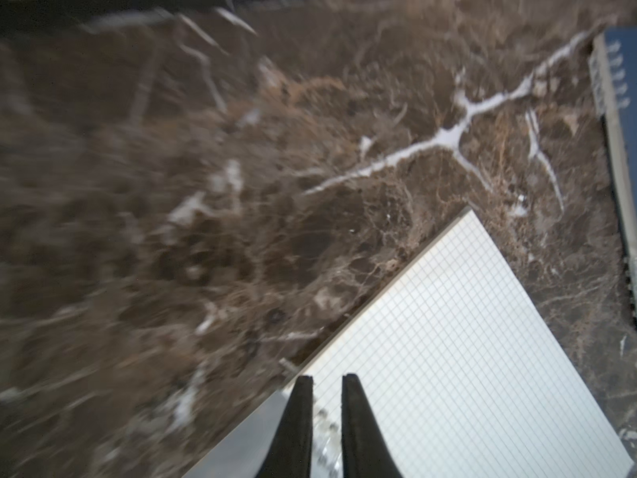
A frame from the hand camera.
Question: Camera-to-spot at <313, 349> range? (in inches) A rough figure will do.
Answer: 6 in

Question: How far away from the viewer does the spot at <257, 128> sit? (in inches) A rough figure will do.
Answer: 6 in

Question: I need to know if the spot at <70, 304> is closer than 10 in to the camera. Write 1 for yes and 0 for no.
Answer: 1

